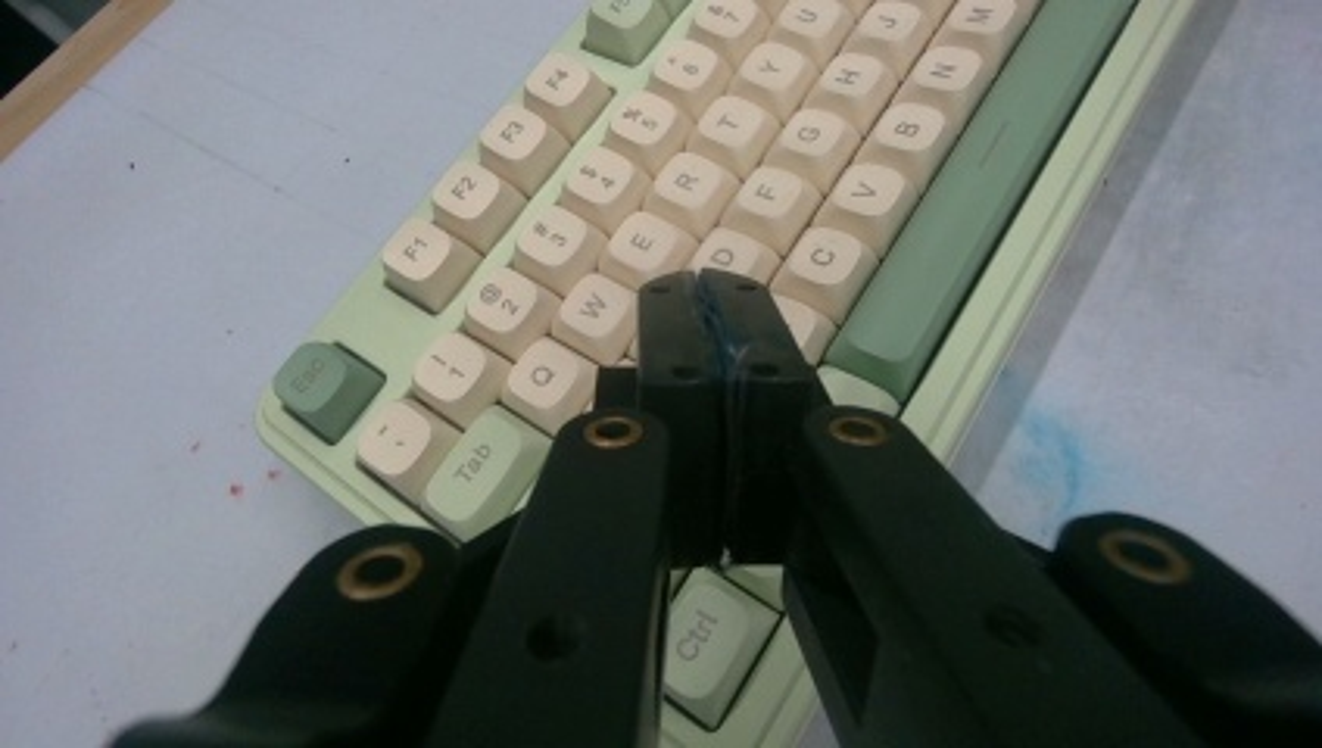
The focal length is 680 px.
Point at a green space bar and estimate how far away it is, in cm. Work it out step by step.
Location: (911, 300)
Edges: (947, 163), (1017, 203)
Apparent span = sqrt((1017 - 947)**2 + (203 - 163)**2) = 81 px
Real span ~ 1.7 cm
Distance = focal length * real span / apparent span = 680 * 1.7 / 81 = 14.3 cm
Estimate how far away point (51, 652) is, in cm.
18.2
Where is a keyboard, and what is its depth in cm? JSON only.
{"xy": [846, 148], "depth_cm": 15.5}
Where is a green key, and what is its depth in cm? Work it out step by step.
Location: (322, 384)
Edges: (291, 359), (360, 413)
Apparent span = sqrt((360 - 291)**2 + (413 - 359)**2) = 88 px
Real span ~ 1.9 cm
Distance = focal length * real span / apparent span = 680 * 1.9 / 88 = 14.7 cm
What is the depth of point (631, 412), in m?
0.08
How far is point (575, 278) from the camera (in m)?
0.16
